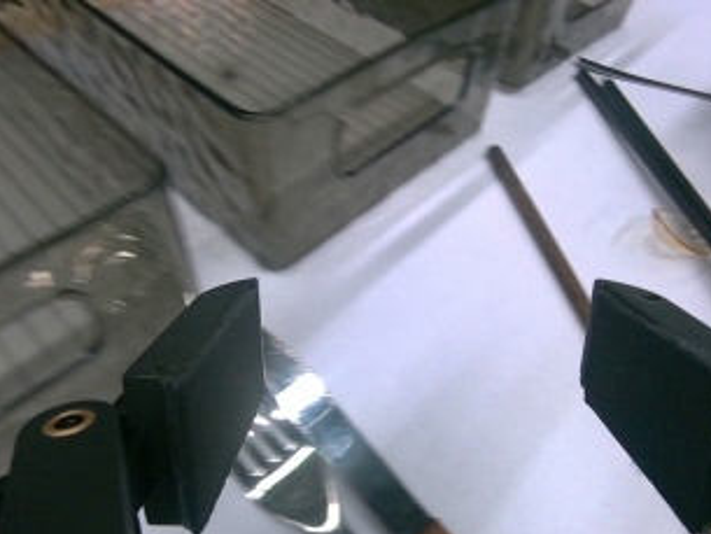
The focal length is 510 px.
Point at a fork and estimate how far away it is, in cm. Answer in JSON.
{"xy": [283, 474], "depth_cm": 16.0}
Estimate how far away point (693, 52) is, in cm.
35.0
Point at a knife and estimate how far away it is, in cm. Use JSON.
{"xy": [297, 388], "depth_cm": 17.7}
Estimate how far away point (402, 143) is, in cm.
22.0
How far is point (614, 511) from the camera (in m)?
0.16
